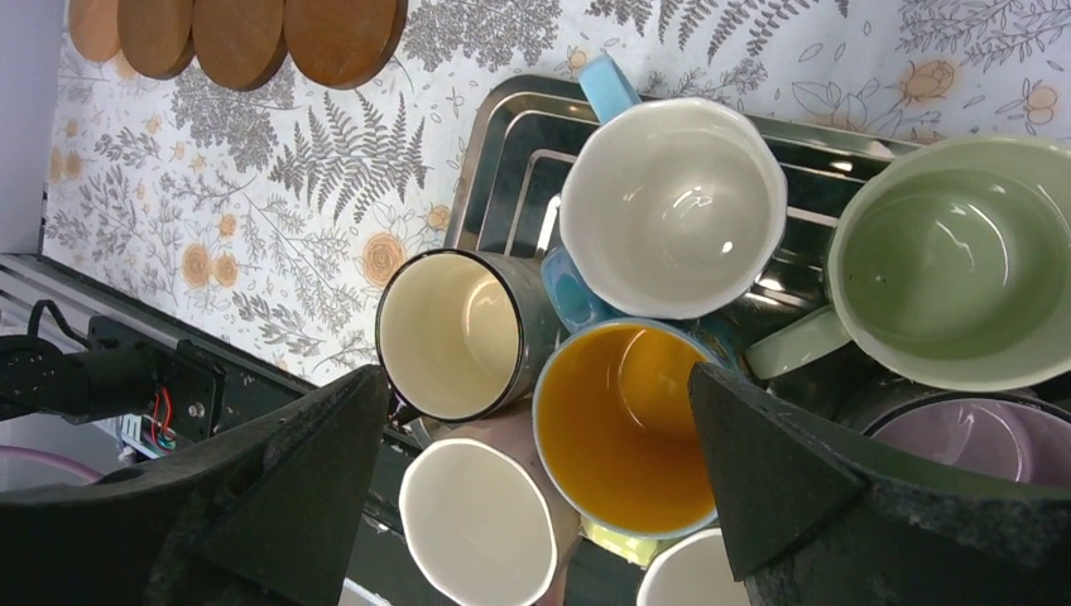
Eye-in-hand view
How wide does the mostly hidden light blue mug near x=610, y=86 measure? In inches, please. 3.2
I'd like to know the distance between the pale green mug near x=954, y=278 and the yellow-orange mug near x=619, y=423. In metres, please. 0.174
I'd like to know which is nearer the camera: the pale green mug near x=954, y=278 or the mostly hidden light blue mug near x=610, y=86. mostly hidden light blue mug
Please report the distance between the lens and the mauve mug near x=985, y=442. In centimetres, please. 24.7
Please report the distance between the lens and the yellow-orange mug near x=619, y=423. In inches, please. 11.5
